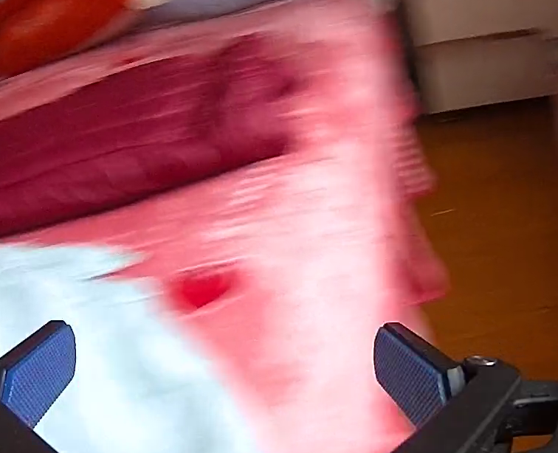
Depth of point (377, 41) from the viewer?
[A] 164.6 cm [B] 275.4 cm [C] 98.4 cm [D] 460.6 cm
[C] 98.4 cm

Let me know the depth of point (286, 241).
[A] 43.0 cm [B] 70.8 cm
[A] 43.0 cm

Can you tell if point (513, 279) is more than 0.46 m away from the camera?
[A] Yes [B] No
[A] Yes

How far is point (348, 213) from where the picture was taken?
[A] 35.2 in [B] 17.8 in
[B] 17.8 in

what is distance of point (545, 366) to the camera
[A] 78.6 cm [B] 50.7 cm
[A] 78.6 cm

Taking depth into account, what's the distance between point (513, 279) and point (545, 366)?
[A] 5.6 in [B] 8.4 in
[B] 8.4 in

